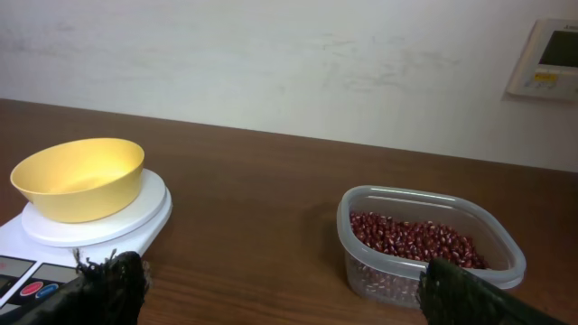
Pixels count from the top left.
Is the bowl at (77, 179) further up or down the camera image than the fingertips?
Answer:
up
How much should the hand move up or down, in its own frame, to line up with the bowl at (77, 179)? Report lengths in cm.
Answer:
9.5 down
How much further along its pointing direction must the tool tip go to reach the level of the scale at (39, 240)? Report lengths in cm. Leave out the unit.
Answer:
15.1
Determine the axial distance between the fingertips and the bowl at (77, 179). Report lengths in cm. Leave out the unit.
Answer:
23.9
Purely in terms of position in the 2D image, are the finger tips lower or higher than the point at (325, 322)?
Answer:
higher
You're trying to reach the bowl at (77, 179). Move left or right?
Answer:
left
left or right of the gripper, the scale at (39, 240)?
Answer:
left
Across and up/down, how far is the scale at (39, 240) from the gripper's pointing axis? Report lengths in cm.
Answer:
24.1 left, 11.5 down
